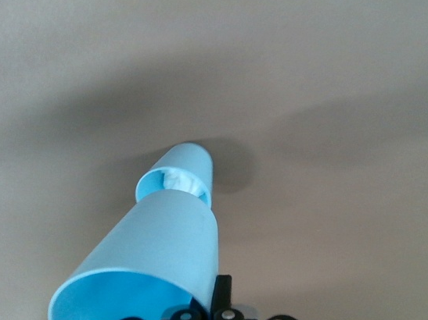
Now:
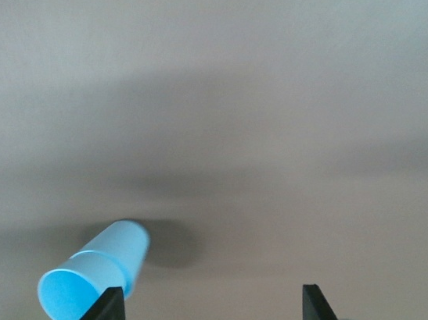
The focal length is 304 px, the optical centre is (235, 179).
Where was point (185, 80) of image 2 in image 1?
out of view
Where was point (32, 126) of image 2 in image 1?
[68, 37]
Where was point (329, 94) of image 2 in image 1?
out of view
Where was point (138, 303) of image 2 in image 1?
hidden
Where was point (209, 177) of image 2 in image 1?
[284, 67]
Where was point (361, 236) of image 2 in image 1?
out of view
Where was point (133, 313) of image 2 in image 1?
hidden
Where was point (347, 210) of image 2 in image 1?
out of view
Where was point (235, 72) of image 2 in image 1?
out of view
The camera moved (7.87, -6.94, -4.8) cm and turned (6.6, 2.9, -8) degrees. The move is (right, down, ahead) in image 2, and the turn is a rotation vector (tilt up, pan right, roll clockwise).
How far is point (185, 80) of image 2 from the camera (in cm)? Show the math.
Same point in image 1: out of view, so can't triangulate
Depth by eye ≈ 32.6 cm
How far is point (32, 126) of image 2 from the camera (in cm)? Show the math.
Same point in image 1: (68, 37)
Lens distortion: small
With the camera's turn undone = (68, 37) rotated by (-6.6, -2.9, 8) degrees = (75, 52)
Shift in y = 52 - 126 = -74 px
Pixels from centre = 52 - 179 = -127 px
Depth = (focal length * move down - pixels from centre * move ahead) / shift = (304 * (-6.94) - (-127) * (-4.8)) / (-74) = (-2109.76 - 609.6) / (-74) = -2719.36 / (-74) = 36.7 cm
